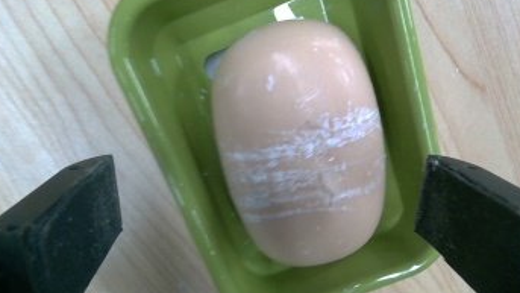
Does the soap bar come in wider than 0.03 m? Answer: yep
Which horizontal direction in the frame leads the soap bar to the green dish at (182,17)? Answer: left
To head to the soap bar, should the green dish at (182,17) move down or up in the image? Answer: down
